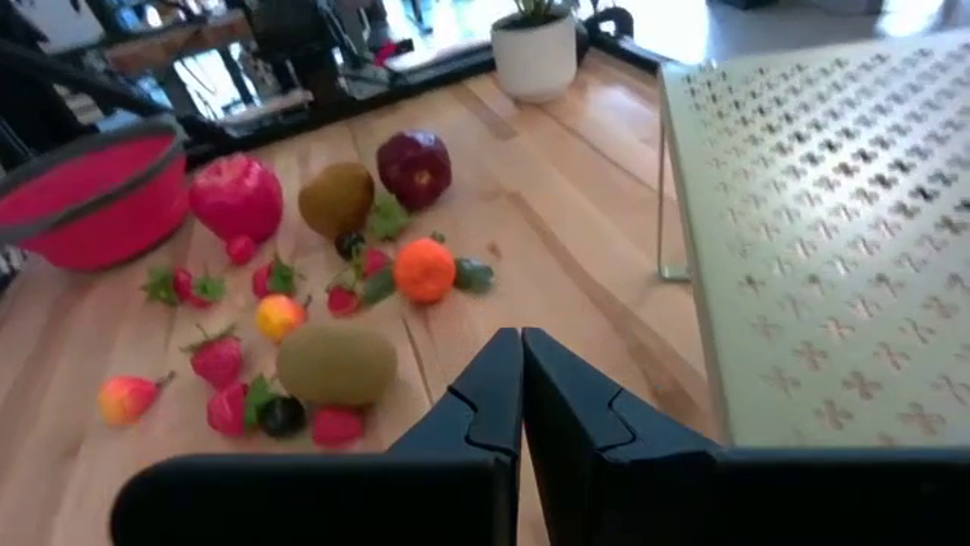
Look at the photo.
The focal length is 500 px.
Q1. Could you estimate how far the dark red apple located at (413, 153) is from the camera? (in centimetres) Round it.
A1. 42 cm

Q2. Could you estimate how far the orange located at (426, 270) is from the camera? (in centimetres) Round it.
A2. 34 cm

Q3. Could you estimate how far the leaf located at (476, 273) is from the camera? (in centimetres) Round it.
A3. 36 cm

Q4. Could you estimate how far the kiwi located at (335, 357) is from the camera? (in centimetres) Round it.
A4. 28 cm

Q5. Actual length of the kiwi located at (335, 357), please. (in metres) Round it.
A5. 0.07 m

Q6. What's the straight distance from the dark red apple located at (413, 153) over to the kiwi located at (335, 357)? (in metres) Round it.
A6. 0.20 m

